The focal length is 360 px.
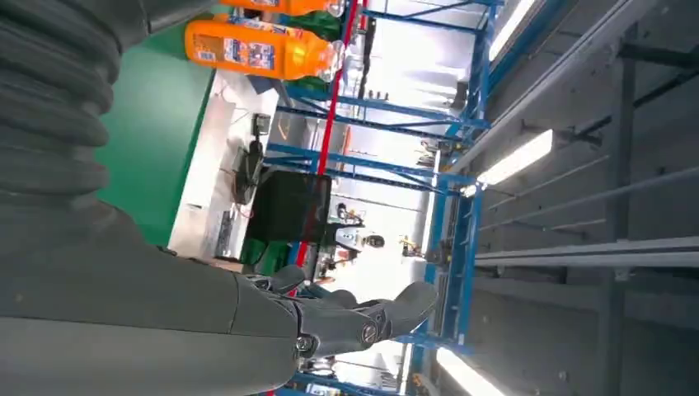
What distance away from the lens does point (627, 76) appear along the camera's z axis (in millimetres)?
2750

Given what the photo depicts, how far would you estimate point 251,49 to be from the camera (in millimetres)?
695
